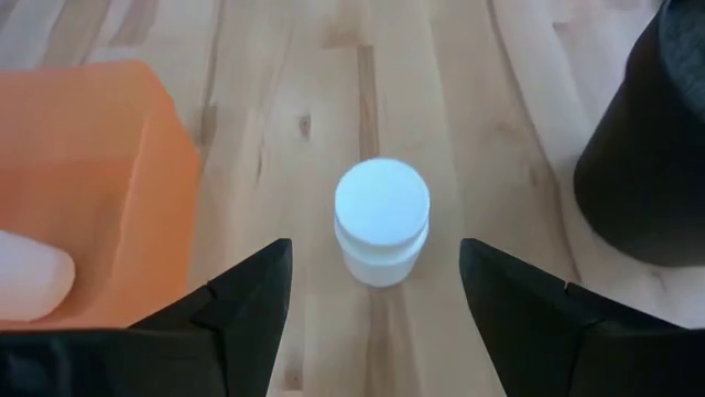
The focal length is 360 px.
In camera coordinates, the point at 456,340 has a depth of 6.9 inches.
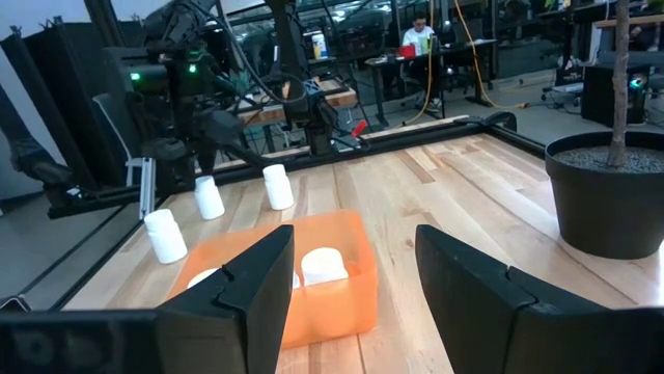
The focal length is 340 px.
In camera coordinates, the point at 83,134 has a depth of 137.9 inches.
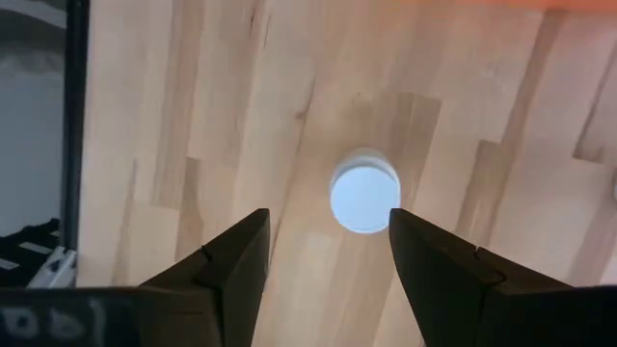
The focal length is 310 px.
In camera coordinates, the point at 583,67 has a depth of 7.4 inches.
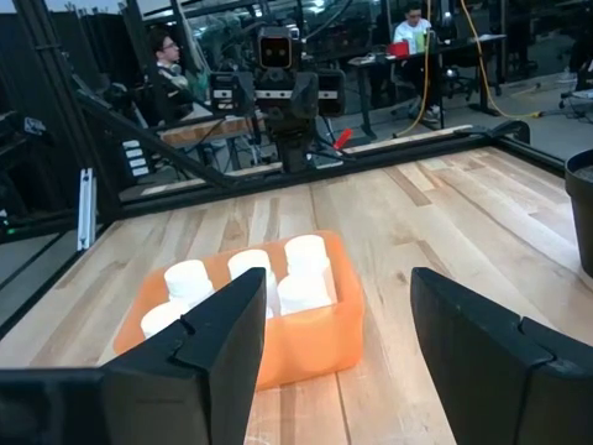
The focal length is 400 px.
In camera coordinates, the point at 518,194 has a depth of 20.6 inches.
